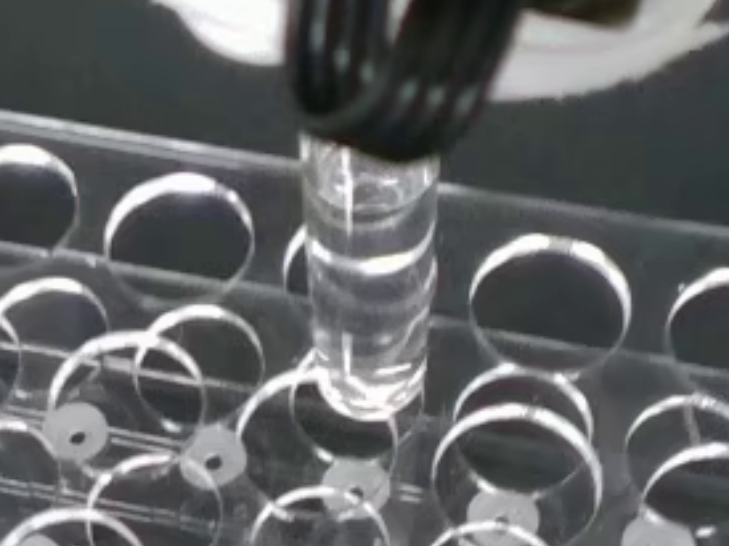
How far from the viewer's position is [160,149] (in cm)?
21.8

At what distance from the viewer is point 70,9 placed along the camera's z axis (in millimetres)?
318

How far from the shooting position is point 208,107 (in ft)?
1.001

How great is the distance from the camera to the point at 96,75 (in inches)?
12.16

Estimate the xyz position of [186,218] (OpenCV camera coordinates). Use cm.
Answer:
(-3.1, -1.0, 28.4)

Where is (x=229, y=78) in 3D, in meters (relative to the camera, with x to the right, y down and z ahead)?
(-0.026, -0.037, 0.309)

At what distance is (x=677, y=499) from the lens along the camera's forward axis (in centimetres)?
26.3

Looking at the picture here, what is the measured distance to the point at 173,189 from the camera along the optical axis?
217 mm

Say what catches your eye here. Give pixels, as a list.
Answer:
- clear glass test tube [367, 287]

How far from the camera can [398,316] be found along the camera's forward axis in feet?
0.670

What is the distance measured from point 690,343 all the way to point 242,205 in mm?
97

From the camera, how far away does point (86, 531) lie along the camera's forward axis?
25.6 cm

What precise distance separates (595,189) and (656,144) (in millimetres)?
15

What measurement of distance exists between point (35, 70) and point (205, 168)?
4.15 inches
